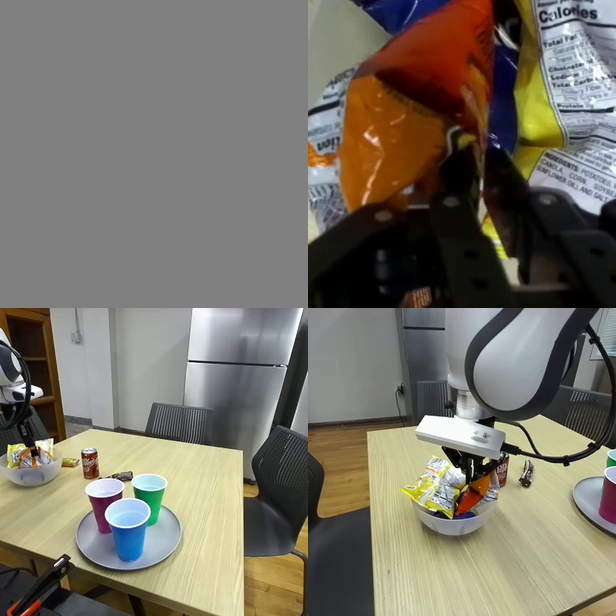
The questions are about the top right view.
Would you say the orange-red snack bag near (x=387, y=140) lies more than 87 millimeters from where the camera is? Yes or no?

yes

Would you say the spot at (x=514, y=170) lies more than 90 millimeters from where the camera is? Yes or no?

yes

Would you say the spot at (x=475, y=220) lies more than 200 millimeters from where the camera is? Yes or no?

no

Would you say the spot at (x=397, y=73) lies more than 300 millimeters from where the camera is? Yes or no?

no

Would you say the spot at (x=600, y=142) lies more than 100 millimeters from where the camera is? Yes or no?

yes

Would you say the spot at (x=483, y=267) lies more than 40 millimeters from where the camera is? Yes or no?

yes

